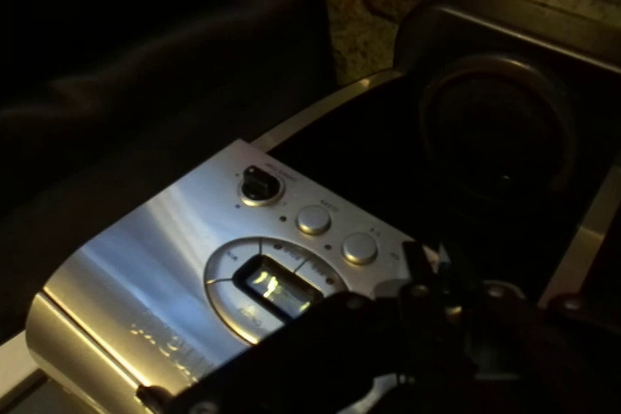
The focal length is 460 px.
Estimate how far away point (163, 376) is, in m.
0.165
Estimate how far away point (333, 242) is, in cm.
19.3
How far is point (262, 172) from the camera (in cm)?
20.7
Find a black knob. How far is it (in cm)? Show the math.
Location: (260, 188)
Edge pixels: (243, 178), (276, 195)
Size in the image = sqrt((276 - 243)**2 + (195 - 178)**2) = 37 px
Actual size ~ 1.7 cm
Distance = focal length * actual size / size in the image = 460 * 1.7 / 37 = 21.1 cm
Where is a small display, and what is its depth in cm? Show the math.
Location: (271, 285)
Edge pixels: (264, 305), (288, 271)
Size in the image = sqrt((288 - 264)**2 + (305 - 271)**2) = 42 px
Actual size ~ 1.7 cm
Distance = focal length * actual size / size in the image = 460 * 1.7 / 42 = 18.6 cm
